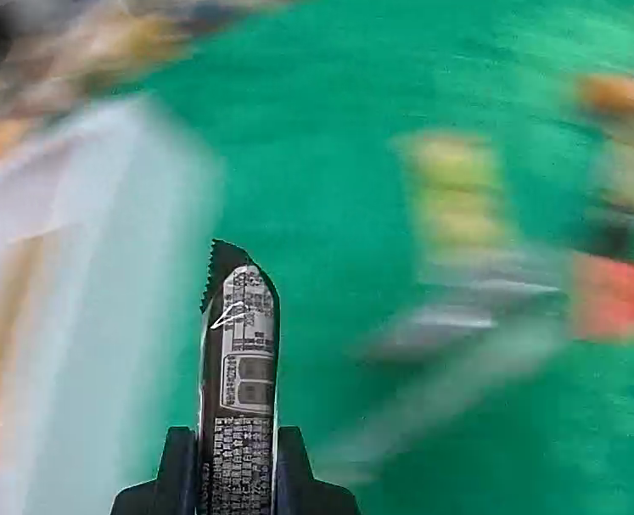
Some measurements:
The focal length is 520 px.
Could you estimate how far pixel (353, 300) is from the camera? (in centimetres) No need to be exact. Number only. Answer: 32
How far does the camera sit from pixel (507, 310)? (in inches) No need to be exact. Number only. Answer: 10
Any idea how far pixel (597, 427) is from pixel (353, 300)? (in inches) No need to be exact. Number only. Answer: 6
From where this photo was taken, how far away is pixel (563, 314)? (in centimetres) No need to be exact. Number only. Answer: 25
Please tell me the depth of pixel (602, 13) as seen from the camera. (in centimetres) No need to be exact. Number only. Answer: 32
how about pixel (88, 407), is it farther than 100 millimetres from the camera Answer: yes
